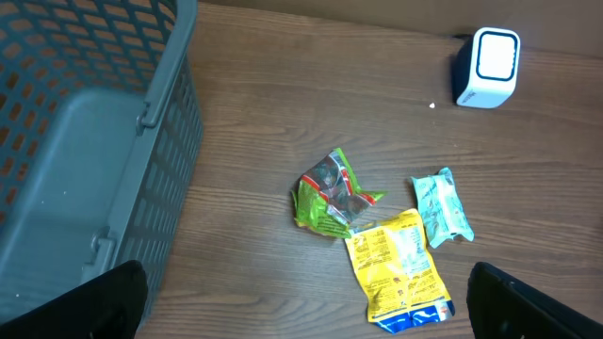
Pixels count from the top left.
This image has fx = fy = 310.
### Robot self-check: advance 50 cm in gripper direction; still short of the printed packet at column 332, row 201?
No

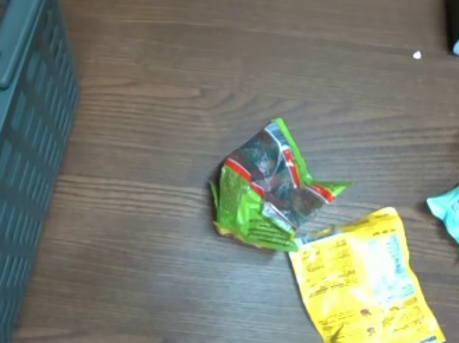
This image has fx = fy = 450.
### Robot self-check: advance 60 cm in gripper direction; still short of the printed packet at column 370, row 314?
No

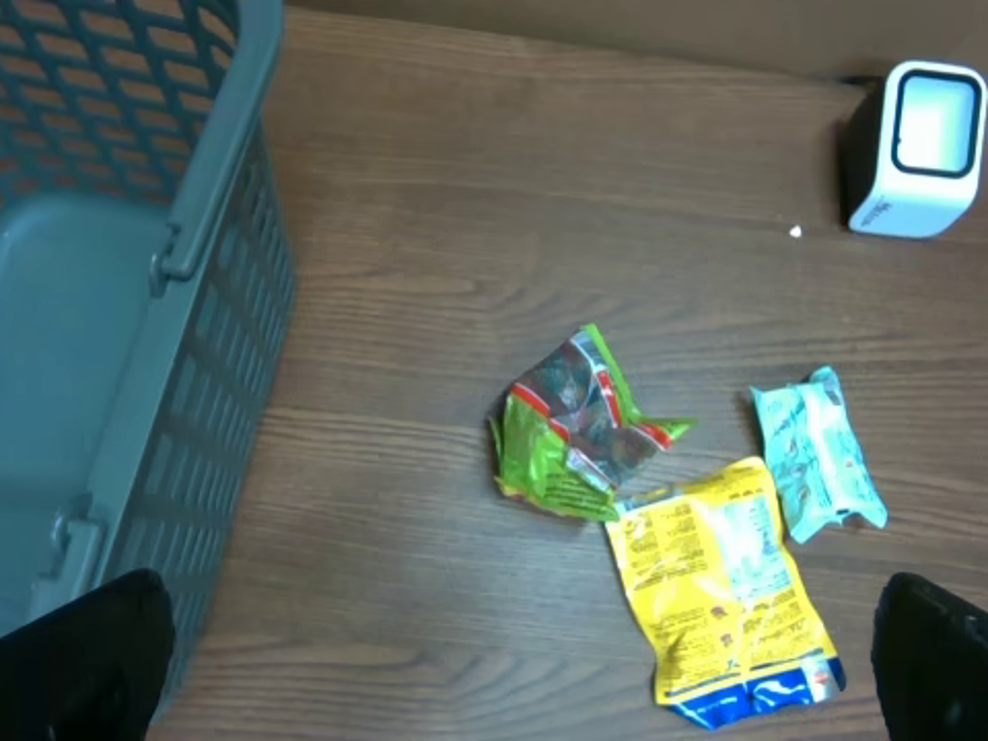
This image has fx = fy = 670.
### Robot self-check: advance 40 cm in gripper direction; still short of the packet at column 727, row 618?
No

